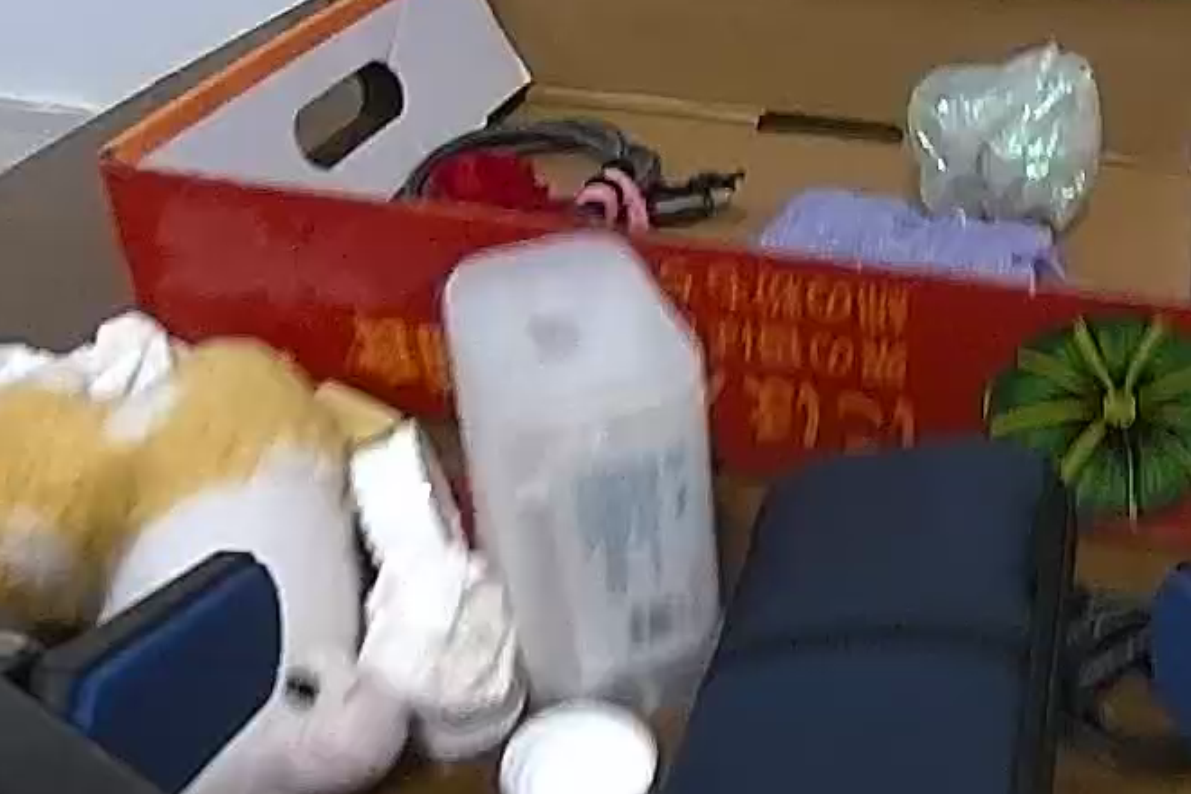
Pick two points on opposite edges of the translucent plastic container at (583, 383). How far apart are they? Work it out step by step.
Physical size ~ 9.7 cm
Opposite edges: (559, 234), (622, 701)
Apparent size = sqrt((622 - 559)**2 + (701 - 234)**2) = 471 px
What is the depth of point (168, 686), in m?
0.102
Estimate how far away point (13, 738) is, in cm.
7.2
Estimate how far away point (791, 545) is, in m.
0.271
